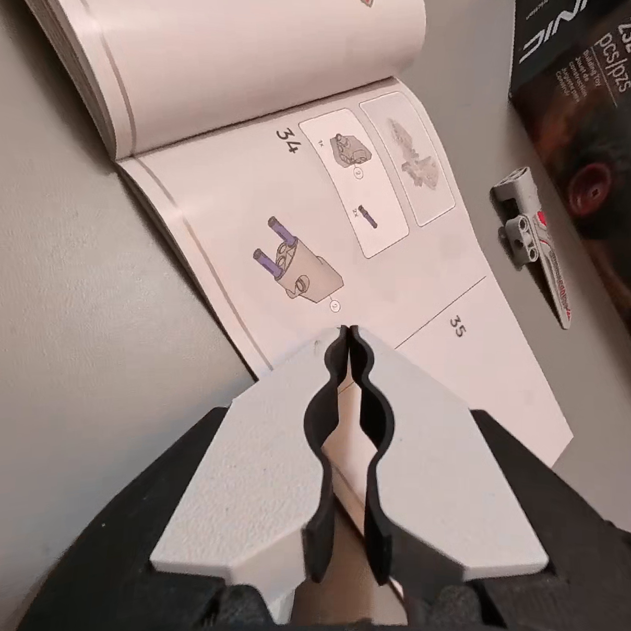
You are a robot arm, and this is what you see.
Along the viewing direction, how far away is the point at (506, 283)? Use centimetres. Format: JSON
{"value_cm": 21}

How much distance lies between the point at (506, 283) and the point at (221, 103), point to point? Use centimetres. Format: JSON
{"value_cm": 15}

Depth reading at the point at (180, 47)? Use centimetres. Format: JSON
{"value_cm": 13}

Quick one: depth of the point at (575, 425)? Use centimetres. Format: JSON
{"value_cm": 21}

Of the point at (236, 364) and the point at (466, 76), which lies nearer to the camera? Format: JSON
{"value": "point at (236, 364)"}

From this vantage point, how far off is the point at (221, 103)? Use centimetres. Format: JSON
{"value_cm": 14}

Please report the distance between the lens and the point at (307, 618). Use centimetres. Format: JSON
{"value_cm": 13}

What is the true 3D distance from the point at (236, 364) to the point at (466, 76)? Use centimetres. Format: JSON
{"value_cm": 19}

